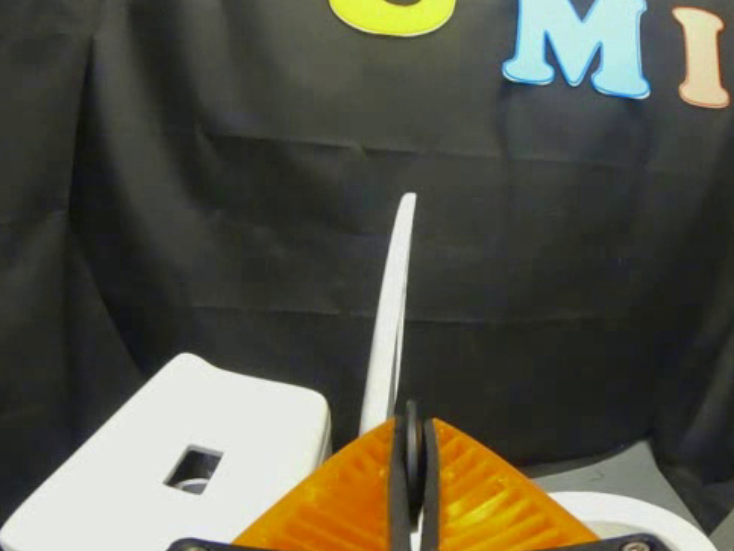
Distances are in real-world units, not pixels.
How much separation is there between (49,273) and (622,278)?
1.208 meters

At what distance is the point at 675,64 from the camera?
946 mm

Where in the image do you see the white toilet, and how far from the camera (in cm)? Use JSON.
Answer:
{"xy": [153, 501], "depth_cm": 28.5}

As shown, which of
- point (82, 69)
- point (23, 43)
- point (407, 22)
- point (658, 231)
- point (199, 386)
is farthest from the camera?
point (658, 231)

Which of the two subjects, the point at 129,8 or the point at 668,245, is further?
the point at 668,245

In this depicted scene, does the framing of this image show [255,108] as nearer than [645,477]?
Yes

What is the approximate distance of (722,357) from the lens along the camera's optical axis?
1.135m

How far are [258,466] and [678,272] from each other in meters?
1.142

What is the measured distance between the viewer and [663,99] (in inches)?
38.08

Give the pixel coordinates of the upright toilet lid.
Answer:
[392, 304]

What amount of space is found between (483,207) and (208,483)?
83.4cm

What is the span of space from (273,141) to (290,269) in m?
0.293

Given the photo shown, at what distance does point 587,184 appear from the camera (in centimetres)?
100.0

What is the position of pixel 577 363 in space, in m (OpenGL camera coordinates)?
(0.501, -0.258, -1.117)

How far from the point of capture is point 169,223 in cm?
93.2

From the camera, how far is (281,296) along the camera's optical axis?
100.8 centimetres

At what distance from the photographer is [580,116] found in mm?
967

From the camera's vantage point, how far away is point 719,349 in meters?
1.141

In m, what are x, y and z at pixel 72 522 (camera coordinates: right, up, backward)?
(-0.188, -0.183, -0.230)
